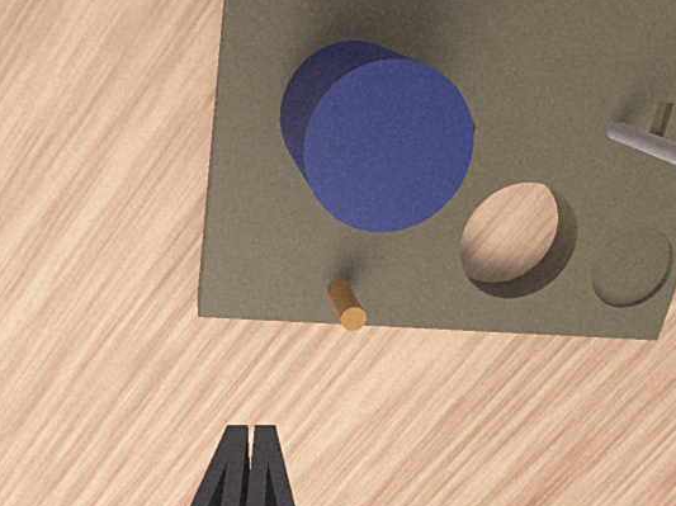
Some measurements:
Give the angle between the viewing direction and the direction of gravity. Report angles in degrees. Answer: 25
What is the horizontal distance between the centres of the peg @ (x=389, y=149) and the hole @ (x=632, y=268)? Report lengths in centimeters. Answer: 13.3
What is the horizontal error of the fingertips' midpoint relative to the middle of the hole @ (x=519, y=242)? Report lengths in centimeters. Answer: 11.5
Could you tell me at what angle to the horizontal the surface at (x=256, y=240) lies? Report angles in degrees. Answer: 0
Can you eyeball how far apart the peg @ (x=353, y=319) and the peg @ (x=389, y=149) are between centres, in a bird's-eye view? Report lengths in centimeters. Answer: 6.5
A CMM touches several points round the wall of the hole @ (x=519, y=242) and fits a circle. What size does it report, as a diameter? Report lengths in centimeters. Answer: 4.7
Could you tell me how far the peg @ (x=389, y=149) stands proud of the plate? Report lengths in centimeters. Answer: 4.9
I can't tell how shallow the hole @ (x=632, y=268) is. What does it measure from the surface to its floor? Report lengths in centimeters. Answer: 0.3
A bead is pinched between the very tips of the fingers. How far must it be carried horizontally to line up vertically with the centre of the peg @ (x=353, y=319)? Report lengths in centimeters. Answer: 5.2
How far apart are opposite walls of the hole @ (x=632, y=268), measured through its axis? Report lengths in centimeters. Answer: 3.5
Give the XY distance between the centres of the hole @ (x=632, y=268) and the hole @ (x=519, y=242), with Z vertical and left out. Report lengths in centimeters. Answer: 5.2
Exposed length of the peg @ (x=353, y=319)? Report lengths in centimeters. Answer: 2.5
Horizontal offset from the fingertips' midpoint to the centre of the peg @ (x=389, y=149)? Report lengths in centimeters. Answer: 6.2
